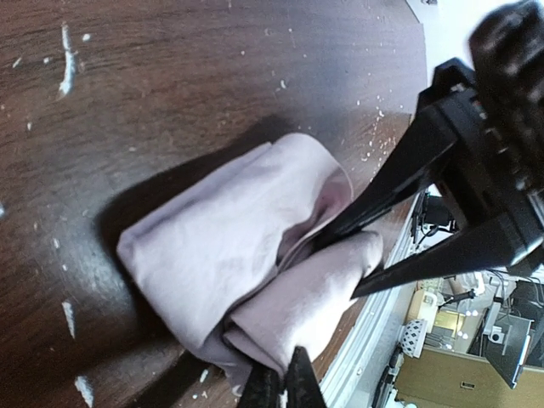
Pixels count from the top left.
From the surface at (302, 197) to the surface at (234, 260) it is 3.9 cm.
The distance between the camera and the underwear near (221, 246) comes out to 7.9 cm.
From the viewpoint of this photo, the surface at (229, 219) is 8.1 cm away.
